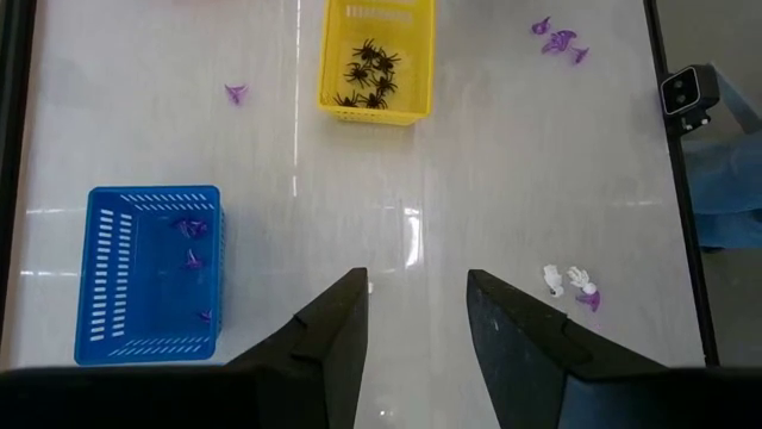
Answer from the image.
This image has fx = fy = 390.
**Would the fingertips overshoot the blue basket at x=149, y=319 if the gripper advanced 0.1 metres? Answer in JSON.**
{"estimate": false}

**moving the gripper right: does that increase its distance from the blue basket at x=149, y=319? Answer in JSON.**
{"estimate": true}

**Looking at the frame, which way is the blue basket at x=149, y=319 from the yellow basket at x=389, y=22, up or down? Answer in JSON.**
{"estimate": "down"}

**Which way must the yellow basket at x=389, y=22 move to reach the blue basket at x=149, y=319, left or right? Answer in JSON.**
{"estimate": "left"}

